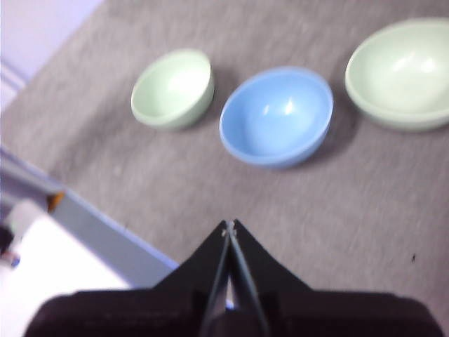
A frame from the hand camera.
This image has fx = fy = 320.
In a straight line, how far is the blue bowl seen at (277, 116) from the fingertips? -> About 32.2 centimeters straight-line.
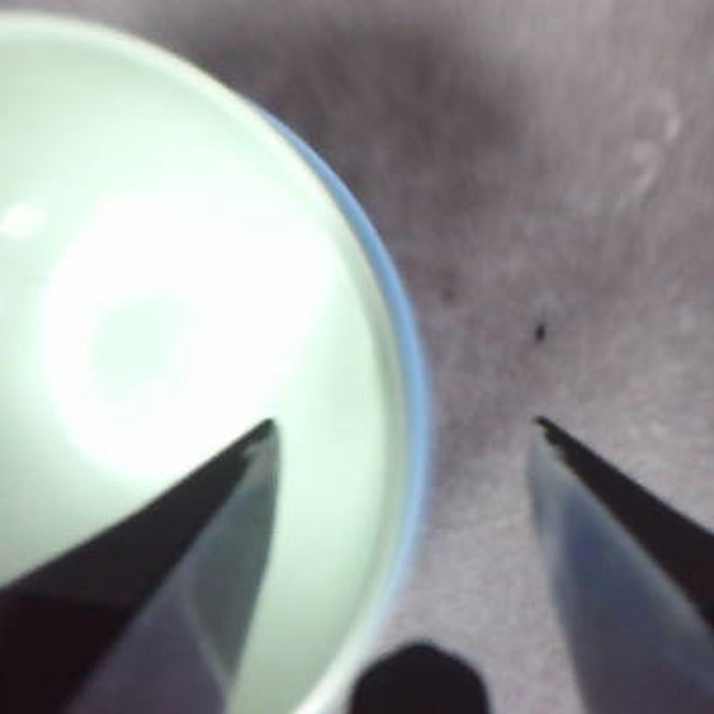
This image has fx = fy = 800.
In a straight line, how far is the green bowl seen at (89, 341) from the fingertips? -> About 10.8 centimeters straight-line.
